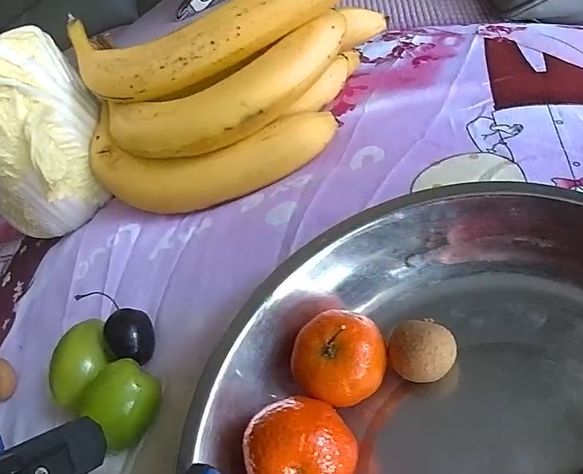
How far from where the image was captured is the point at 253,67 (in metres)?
0.248

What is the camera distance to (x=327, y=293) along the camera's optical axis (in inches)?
7.05

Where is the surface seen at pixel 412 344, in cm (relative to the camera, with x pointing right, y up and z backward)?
(4.4, -3.9, -15.0)

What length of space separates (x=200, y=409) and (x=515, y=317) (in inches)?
5.27

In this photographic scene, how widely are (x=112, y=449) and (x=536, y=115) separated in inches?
11.92

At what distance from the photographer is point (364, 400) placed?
0.162 metres

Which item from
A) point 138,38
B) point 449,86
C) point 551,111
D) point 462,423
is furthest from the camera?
point 138,38

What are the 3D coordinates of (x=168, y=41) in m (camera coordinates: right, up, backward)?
(-0.080, 0.120, -0.237)

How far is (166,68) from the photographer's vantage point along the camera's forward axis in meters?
0.240

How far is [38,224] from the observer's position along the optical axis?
295 millimetres

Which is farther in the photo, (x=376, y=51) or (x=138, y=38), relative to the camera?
(x=138, y=38)

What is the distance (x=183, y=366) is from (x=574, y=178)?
0.727 ft

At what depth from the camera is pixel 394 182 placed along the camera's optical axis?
0.740 ft

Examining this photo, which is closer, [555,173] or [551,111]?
[555,173]

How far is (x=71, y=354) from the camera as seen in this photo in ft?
0.665

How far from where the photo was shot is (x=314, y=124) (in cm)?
26.5

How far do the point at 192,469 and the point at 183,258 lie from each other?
16.6 cm

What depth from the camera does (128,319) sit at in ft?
0.691

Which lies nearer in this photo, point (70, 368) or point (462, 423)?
point (462, 423)

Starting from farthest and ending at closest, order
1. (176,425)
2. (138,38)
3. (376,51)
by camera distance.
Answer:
1. (138,38)
2. (376,51)
3. (176,425)

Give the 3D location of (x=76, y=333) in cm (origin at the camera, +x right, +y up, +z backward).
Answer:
(-12.0, -4.4, -21.3)

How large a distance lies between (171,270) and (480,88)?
0.756 feet

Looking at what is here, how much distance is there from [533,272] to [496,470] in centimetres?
8.8
